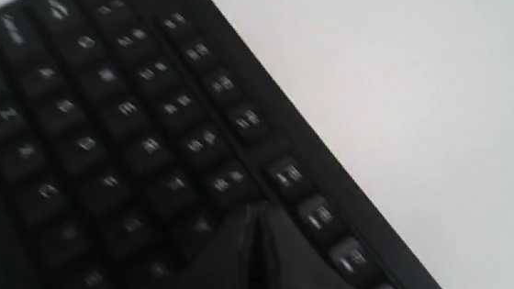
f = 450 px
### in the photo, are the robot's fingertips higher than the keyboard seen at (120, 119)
no

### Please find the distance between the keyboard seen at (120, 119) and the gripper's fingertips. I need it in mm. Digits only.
82

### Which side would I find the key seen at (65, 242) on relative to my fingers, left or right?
left

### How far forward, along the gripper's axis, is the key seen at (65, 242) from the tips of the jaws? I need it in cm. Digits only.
3.1

